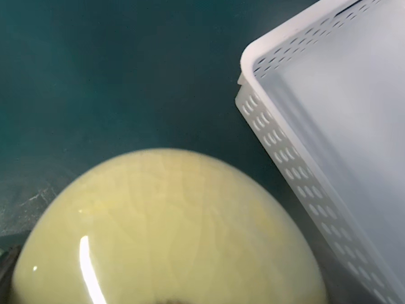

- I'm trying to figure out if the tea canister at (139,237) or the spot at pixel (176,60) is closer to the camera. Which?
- The tea canister at (139,237), it seems.
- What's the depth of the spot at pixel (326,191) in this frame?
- It's roughly 23.3 cm from the lens.
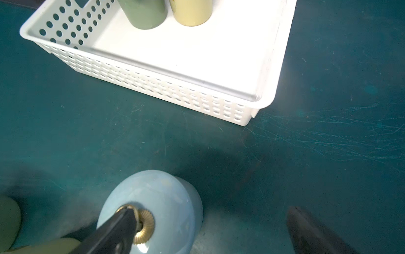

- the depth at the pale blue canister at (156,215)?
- About 13.3 cm.
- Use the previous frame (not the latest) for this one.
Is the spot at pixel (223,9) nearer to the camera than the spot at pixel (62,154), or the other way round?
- The spot at pixel (62,154) is nearer the lens.
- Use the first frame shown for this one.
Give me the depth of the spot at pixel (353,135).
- The camera is 31.0 cm from the spot at pixel (353,135).
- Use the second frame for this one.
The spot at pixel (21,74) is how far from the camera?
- Roughly 31.1 cm.
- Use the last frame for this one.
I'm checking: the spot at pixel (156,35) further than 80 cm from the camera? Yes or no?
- No
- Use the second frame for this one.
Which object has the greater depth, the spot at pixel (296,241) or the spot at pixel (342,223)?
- That's the spot at pixel (342,223).
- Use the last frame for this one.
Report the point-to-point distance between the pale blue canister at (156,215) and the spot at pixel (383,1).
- Estimated: 52.8 cm.
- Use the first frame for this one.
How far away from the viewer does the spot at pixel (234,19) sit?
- Looks like 31.6 cm.
